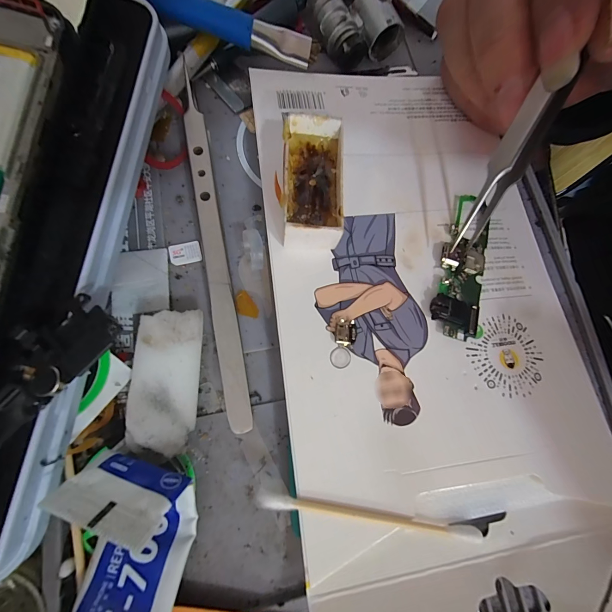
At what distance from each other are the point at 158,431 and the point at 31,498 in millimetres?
32

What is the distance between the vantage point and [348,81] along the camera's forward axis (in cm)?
14.4

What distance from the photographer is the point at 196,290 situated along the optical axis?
0.121 metres

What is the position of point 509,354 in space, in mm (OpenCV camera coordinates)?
(78, 19, 113)

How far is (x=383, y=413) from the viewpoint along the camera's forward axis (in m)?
0.104

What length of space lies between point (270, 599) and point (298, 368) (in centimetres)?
7.4

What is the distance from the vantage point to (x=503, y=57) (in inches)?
4.00

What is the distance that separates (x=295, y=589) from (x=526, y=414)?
100 mm

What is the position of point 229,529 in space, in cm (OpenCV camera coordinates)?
(-2.6, 7.6, 10.0)

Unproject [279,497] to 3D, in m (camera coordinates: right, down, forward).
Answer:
(-0.008, 0.060, 0.092)

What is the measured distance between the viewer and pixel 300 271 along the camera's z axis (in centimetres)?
11.4

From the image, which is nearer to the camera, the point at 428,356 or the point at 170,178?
the point at 428,356

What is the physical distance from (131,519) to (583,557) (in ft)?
0.456

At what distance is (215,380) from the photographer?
0.113 m

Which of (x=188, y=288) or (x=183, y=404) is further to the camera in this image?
(x=188, y=288)

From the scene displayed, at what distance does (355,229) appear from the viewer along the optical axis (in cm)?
12.2

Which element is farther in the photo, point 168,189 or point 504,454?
point 168,189

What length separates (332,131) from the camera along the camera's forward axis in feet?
0.371

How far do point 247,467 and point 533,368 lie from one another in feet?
0.371

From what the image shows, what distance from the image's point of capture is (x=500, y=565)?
95mm

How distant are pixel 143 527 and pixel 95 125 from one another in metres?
0.125
